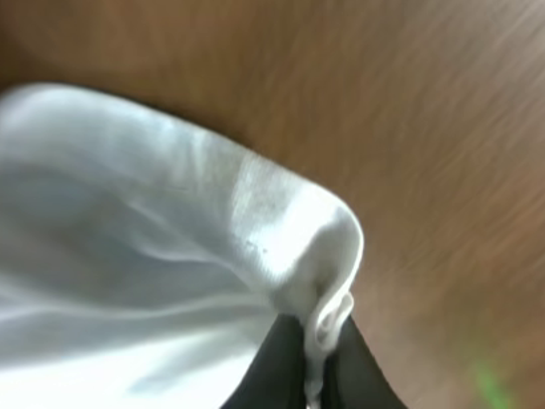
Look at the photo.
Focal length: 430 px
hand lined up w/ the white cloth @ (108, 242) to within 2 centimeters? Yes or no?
no
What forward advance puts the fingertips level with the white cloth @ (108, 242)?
That'd be 8 millimeters.
